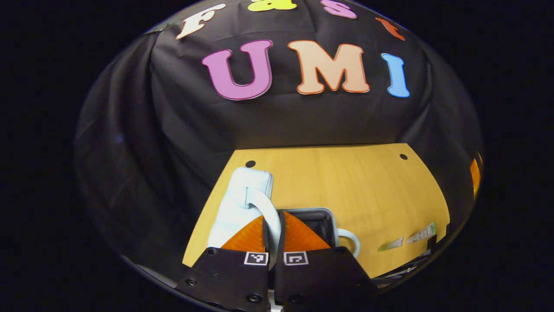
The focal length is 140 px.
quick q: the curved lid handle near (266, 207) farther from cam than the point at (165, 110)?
No
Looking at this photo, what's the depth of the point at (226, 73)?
Approx. 45.5 cm
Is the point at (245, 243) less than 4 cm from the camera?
No
